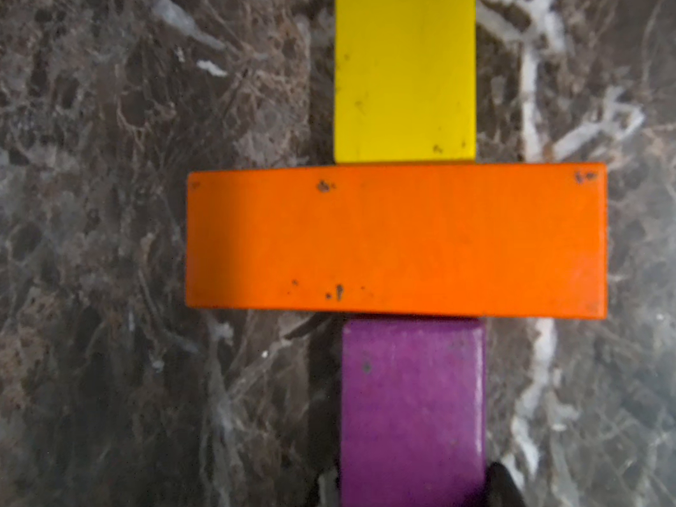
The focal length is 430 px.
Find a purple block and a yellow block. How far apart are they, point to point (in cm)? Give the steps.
Purple block: pixel (413, 393), depth ≈ 8.7 cm
Yellow block: pixel (404, 16), depth ≈ 8.9 cm
Difference in the image plane ≈ 7.3 cm
Depth difference = 8.9 - 8.7 = 0.2 cm
Straight-line distance = √(difference in the image plane² + depth difference²) = √(7.3² + 0.2²) = 7.3 cm
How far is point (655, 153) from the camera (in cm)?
9.5
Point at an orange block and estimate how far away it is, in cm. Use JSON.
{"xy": [397, 241], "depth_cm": 8.8}
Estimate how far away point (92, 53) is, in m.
0.117
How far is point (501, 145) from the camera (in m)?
0.100
